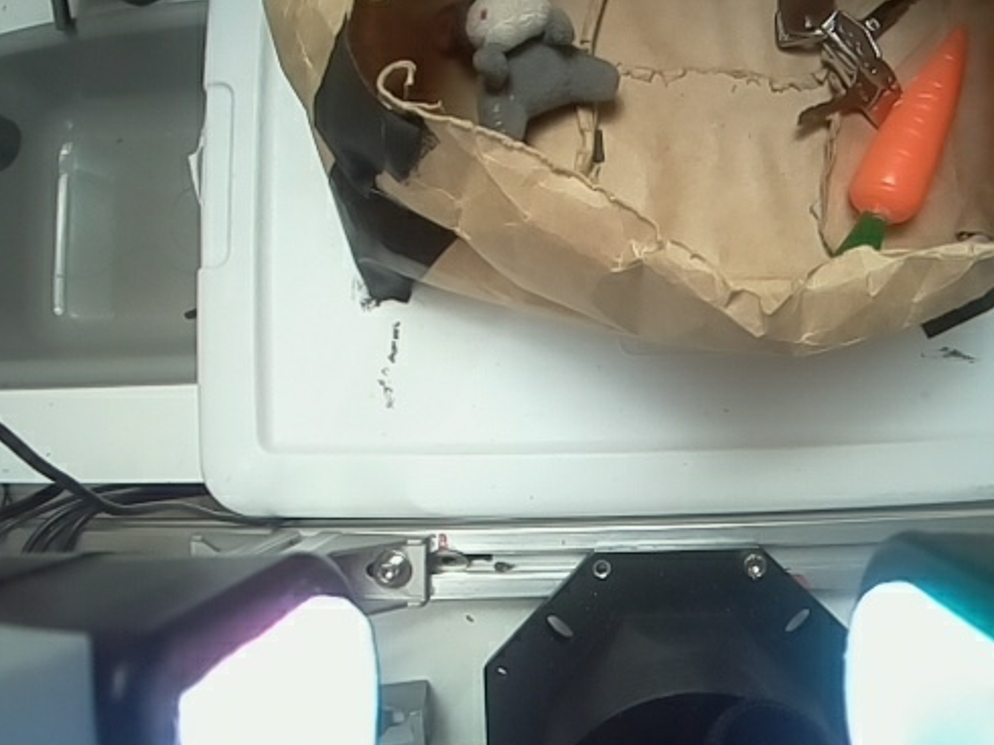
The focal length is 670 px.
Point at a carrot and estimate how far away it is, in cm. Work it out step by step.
Location: (907, 122)
Edge pixels: (878, 130), (940, 155)
Size in pixels = sqrt((940 - 878)^2 + (155 - 130)^2) = 67 px
Actual size: about 2.7 cm
Depth = focal length * actual size / size in pixels = 670 * 2.7 / 67 = 27.0 cm
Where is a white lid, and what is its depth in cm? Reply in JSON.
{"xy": [682, 413], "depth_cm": 28.1}
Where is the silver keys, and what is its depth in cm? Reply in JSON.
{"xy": [830, 25], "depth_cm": 27.9}
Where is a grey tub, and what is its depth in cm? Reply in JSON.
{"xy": [74, 246], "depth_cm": 34.4}
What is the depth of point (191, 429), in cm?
29.2
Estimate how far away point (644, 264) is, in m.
0.16
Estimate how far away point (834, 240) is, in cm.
28.1
